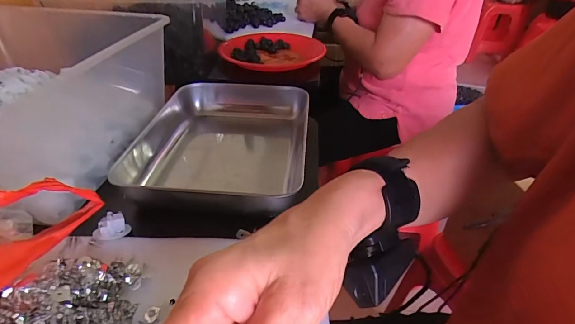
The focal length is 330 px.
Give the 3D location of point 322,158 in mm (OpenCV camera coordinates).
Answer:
(112, -12, 1053)

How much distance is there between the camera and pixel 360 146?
3.589 ft

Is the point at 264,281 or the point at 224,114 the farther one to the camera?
the point at 224,114

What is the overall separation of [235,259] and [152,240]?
0.192m

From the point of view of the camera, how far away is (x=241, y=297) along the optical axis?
0.150m

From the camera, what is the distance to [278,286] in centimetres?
15.1

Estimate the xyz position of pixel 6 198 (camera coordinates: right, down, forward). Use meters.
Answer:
(-0.197, 0.025, 0.234)

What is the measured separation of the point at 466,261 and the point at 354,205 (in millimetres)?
466

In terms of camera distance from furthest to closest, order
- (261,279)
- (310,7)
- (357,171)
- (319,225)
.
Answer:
(310,7) > (357,171) > (319,225) > (261,279)

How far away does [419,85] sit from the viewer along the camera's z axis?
0.907 meters

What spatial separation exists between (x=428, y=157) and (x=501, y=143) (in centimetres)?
6.0

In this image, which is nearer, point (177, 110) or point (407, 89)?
point (177, 110)

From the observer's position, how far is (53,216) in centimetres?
33.8

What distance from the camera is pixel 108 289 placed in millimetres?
262

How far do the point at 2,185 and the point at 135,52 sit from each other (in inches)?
9.69

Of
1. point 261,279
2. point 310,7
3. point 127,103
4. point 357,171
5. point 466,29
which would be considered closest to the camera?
point 261,279

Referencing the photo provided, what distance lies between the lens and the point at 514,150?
0.252 m

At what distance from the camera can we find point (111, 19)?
487 millimetres

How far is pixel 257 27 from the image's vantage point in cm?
95.4

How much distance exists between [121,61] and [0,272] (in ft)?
1.179

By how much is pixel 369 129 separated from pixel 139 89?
2.408ft

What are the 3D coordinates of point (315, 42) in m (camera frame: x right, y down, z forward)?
(0.065, -0.279, 0.783)

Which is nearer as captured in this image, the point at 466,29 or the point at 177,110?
the point at 177,110
